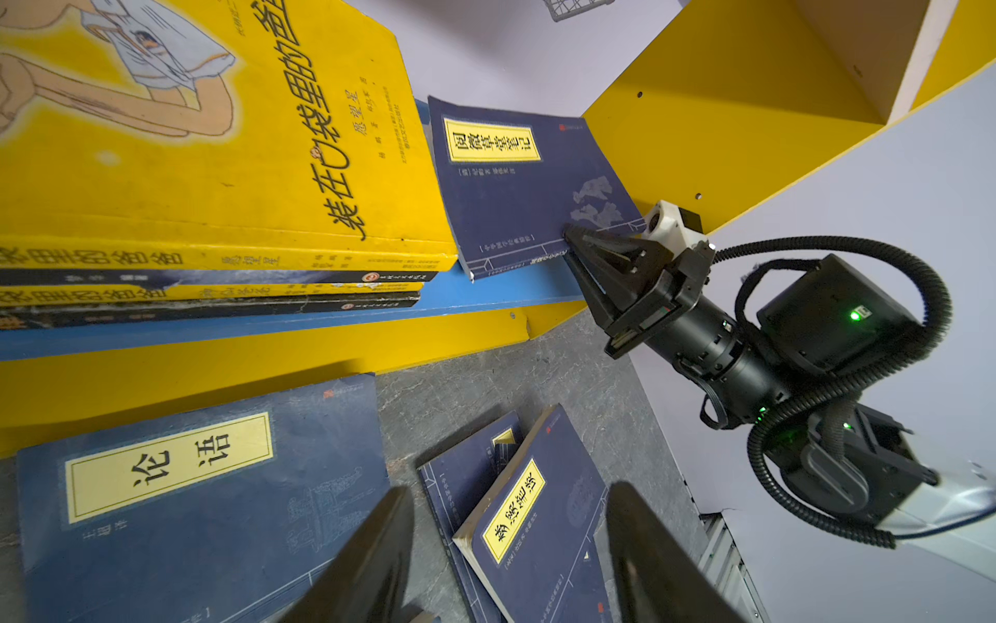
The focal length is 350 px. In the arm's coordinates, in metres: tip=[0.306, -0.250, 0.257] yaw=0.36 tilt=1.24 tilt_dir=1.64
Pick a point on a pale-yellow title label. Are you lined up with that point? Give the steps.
Pale-yellow title label: at (112, 478)
Where the gripper would land if lowered vertically: (282, 563)
Offset right in the image ~ -0.101 m
Offset up in the image ~ 0.032 m
Image right, in the arm's axes = (cos(yaw), sin(yaw)) = (cos(0.36), sin(0.36)) = (0.936, 0.352)
Image up, in the arm's axes = (-sin(yaw), cos(yaw)) = (-0.352, 0.936)
Move = offset right * image right + offset up * image up = -0.101 * (0.936, 0.352) + 0.032 * (-0.352, 0.936) = (-0.106, -0.006) m
Target = tip + move = (0.306, -0.250) + (-0.106, -0.006) = (0.200, -0.256) m
Length of the move = sqrt((-0.106)**2 + (-0.006)**2) = 0.106 m
Lined up (within 0.02 m)? 0.106 >= 0.02, so no
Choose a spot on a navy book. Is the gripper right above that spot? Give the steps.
Navy book: at (188, 517)
Where the gripper would land if lowered vertically: (282, 563)
Offset right in the image ~ -0.059 m
Offset up in the image ~ 0.018 m
Image right, in the arm's axes = (cos(yaw), sin(yaw)) = (cos(0.36), sin(0.36)) = (0.936, 0.352)
Image up, in the arm's axes = (-sin(yaw), cos(yaw)) = (-0.352, 0.936)
Move = offset right * image right + offset up * image up = -0.059 * (0.936, 0.352) + 0.018 * (-0.352, 0.936) = (-0.062, -0.004) m
Target = tip + move = (0.306, -0.250) + (-0.062, -0.004) = (0.244, -0.254) m
Length of the move = sqrt((-0.062)**2 + (-0.004)**2) = 0.062 m
Lined up (within 0.02 m)? 0.062 >= 0.02, so no
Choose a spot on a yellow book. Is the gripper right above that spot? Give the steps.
Yellow book: at (212, 135)
Where the gripper would land if lowered vertically: (282, 563)
Offset right in the image ~ -0.108 m
Offset up in the image ~ 0.109 m
Image right, in the arm's axes = (cos(yaw), sin(yaw)) = (cos(0.36), sin(0.36)) = (0.936, 0.352)
Image up, in the arm's axes = (-sin(yaw), cos(yaw)) = (-0.352, 0.936)
Move = offset right * image right + offset up * image up = -0.108 * (0.936, 0.352) + 0.109 * (-0.352, 0.936) = (-0.139, 0.064) m
Target = tip + move = (0.306, -0.250) + (-0.139, 0.064) = (0.167, -0.186) m
Length of the move = sqrt((-0.139)**2 + 0.064**2) = 0.153 m
Lined up (within 0.02 m)? 0.153 >= 0.02, so no
